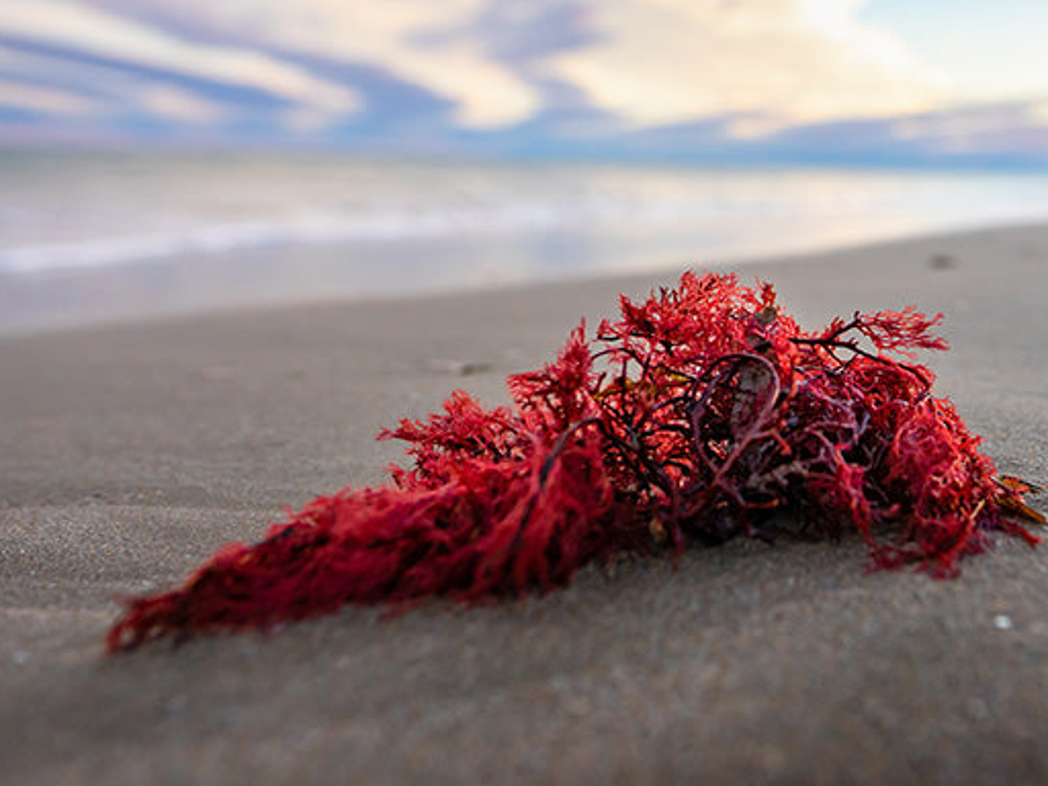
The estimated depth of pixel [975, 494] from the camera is 0.27 m.
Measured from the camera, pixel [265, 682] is 0.21 m away.
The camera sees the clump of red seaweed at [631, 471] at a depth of 0.26 m.
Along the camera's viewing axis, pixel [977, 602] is 0.23 m out.
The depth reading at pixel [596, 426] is 0.25 m.
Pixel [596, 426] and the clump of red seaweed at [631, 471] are 0.02 m apart.
